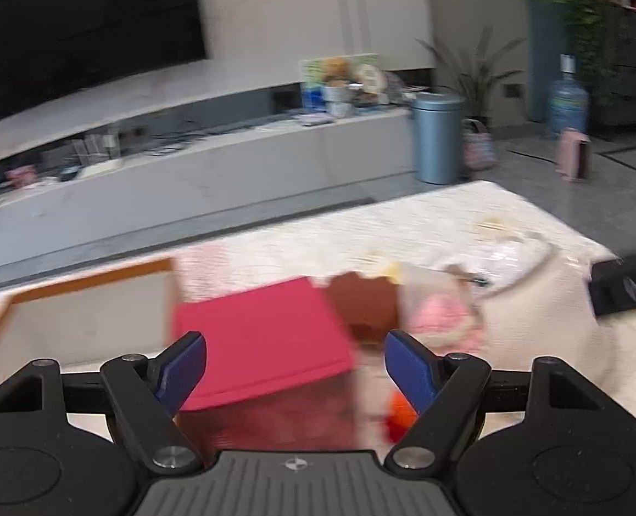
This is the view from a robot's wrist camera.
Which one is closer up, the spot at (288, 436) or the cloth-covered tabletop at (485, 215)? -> spot at (288, 436)
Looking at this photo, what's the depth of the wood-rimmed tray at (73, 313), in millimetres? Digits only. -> 382
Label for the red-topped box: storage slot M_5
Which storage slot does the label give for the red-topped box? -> The label gives storage slot M_5 for the red-topped box.
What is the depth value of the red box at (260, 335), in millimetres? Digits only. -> 269
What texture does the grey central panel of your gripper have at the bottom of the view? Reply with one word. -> Ribbed
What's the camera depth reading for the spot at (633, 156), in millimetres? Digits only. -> 1891
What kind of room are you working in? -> An indoor living area
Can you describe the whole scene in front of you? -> Beyond my black gripper is a pale covered table holding a red-topped box, an open container with a brown rim, and a blurry pile of soft-looking items in brown, pink, beige and orange. Behind it, a long white ledge with assorted clutter runs below a dark wall screen. A blue-grey bin, a large water bottle and some plants are on the right side of the room.
